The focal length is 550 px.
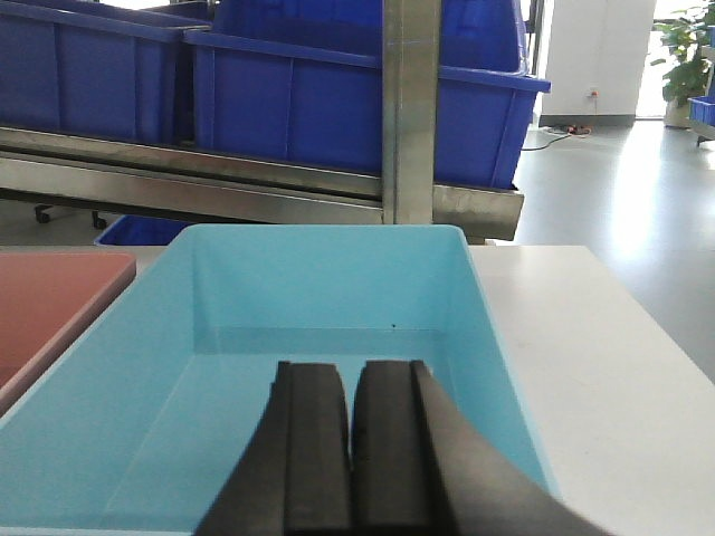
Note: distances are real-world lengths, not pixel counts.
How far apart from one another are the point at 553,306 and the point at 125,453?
0.407 meters

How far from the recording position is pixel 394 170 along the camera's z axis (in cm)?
64.8

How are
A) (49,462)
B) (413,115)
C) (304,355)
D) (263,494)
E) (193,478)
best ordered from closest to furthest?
1. (263,494)
2. (49,462)
3. (193,478)
4. (304,355)
5. (413,115)

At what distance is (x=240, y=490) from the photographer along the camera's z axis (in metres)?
0.075

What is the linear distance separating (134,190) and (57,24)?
218 mm

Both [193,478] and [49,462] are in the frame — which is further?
[193,478]

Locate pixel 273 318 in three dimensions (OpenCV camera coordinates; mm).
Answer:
(-77, 63, 504)

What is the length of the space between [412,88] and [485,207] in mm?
181

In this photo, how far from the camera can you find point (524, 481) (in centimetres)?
7.5

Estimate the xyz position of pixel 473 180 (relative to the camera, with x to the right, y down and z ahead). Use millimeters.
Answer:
(148, -89, 705)

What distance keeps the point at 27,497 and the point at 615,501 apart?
12.95 inches

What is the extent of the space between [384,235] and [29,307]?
288 mm

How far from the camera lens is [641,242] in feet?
8.505

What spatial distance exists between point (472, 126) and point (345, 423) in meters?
0.630

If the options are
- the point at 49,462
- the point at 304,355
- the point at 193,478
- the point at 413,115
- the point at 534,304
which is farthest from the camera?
the point at 413,115

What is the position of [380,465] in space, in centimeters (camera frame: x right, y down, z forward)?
(0.4, 3.3, 8.4)

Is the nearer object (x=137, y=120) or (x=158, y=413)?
(x=158, y=413)

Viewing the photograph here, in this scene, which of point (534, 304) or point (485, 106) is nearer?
point (534, 304)

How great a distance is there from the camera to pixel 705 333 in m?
1.887

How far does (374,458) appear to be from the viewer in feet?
0.279

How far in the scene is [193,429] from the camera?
1.288 feet

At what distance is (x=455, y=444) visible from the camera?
0.083m

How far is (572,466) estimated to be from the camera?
370 mm
